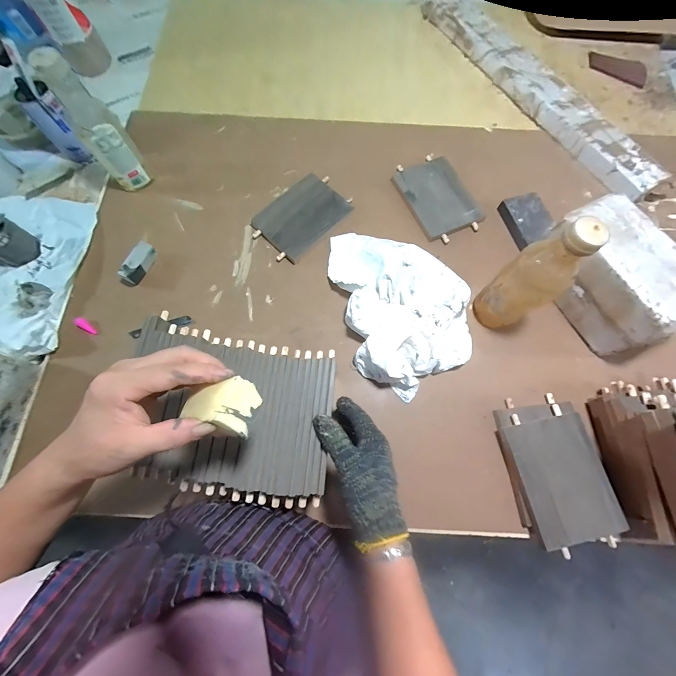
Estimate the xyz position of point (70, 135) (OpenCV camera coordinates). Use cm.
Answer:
(-49.1, -37.2, 57.9)

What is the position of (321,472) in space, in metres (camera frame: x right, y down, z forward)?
(-0.018, 0.149, 0.347)

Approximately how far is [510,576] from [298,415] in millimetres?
1306

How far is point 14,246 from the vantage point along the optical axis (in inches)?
20.62

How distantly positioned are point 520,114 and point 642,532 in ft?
2.554

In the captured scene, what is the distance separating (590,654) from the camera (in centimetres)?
110.0

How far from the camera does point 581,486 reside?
41.9 centimetres

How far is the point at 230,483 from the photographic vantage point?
0.342 m

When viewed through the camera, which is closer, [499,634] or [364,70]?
[364,70]

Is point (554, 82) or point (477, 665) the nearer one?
point (554, 82)

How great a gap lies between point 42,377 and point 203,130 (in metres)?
0.552

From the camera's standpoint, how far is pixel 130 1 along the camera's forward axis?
78.6 cm

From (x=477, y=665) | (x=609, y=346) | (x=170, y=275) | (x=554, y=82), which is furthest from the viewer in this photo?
(x=477, y=665)

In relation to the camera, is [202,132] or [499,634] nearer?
[202,132]

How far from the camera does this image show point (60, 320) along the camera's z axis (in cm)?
51.3

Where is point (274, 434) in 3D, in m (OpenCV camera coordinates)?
(-0.071, 0.107, 0.352)

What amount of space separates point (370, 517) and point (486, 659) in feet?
4.266

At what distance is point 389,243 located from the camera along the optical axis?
0.530 m

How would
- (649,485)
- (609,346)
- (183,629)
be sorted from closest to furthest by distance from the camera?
1. (183,629)
2. (649,485)
3. (609,346)

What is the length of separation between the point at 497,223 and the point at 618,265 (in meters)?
0.208

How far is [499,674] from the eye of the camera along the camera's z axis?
107.3 centimetres

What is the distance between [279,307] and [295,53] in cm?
62.7

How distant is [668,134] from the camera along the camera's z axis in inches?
25.92
